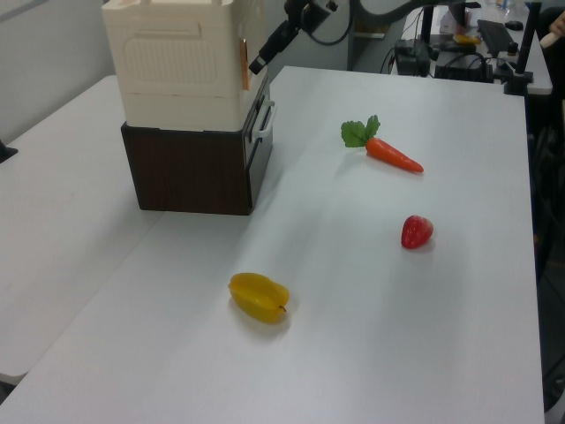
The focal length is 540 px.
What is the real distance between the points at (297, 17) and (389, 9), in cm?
20.2
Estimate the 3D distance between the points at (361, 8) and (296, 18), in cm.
16.6
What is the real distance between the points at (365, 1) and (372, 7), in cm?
1.4
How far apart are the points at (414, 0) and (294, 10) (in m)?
0.236
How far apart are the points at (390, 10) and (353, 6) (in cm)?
6.2
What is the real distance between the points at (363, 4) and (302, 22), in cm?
16.6
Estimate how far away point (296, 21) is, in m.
0.970
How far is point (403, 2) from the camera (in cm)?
81.7
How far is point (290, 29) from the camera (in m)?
0.981
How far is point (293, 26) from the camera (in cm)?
97.5
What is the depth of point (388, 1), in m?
0.817
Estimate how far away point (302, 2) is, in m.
0.952
